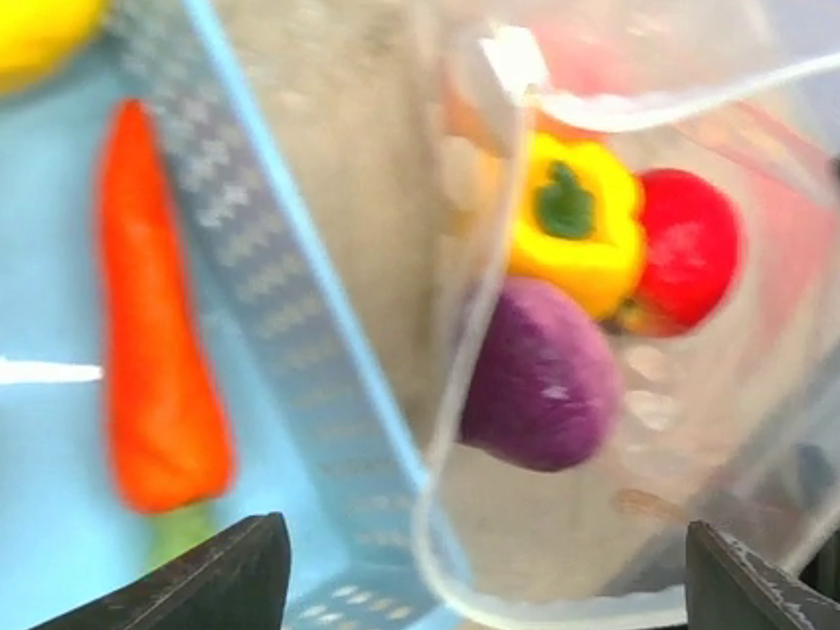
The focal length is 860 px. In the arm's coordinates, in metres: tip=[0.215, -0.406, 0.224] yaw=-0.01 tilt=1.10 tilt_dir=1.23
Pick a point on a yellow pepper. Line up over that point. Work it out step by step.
Yellow pepper: pixel (576, 237)
Spot straight below the gripper: (209, 532)
Offset right in the image ≈ 0.105 m
Offset up in the image ≈ 0.109 m
Image right, in the arm's axes = (cos(yaw), sin(yaw)) = (cos(-0.01), sin(-0.01)) = (1.000, -0.010)
Image up, in the arm's axes = (-sin(yaw), cos(yaw)) = (0.010, 1.000)
Move = offset right × image right + offset up × image up = 0.105 × (1.000, -0.010) + 0.109 × (0.010, 1.000) = (0.106, 0.108) m
New position = tip + move = (0.215, -0.406) + (0.106, 0.108) = (0.321, -0.298) m
Distance to move = √(0.106² + 0.108²) = 0.151 m
Already lined up (within 0.02 m)? 0.151 ≥ 0.02, so no
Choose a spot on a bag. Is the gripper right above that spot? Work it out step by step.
Bag: pixel (686, 370)
Spot straight below the gripper: (209, 532)
Offset right in the image ≈ 0.229 m
Offset up in the image ≈ 0.084 m
Image right, in the arm's axes = (cos(yaw), sin(yaw)) = (cos(-0.01), sin(-0.01)) = (1.000, -0.010)
Image up, in the arm's axes = (-sin(yaw), cos(yaw)) = (0.010, 1.000)
Move = offset right × image right + offset up × image up = 0.229 × (1.000, -0.010) + 0.084 × (0.010, 1.000) = (0.230, 0.082) m
New position = tip + move = (0.215, -0.406) + (0.230, 0.082) = (0.445, -0.324) m
Distance to move = √(0.230² + 0.082²) = 0.244 m
Lined up (within 0.02 m)? 0.244 ≥ 0.02, so no
